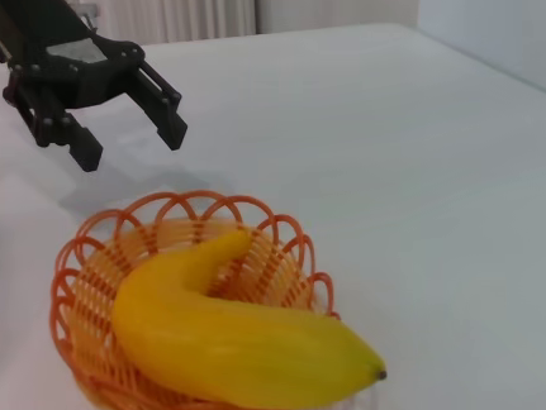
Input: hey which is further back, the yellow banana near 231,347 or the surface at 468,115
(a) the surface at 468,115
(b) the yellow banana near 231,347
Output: a
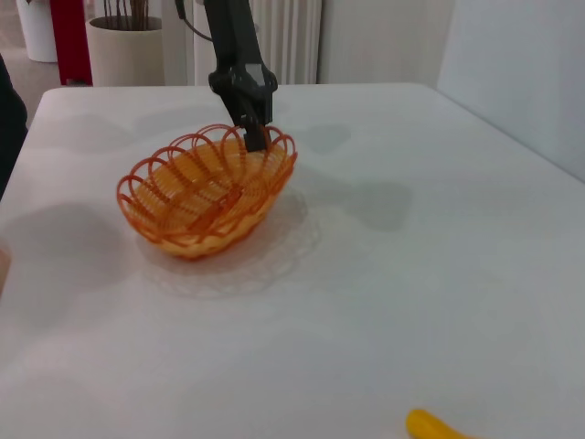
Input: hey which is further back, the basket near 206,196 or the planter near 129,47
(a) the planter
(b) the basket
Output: a
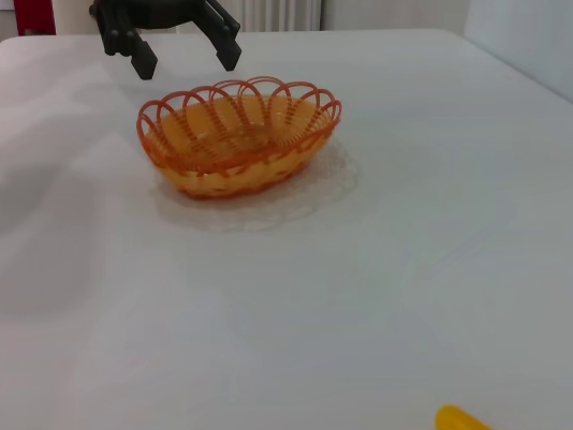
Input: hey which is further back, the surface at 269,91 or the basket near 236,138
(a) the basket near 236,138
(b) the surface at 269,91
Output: b
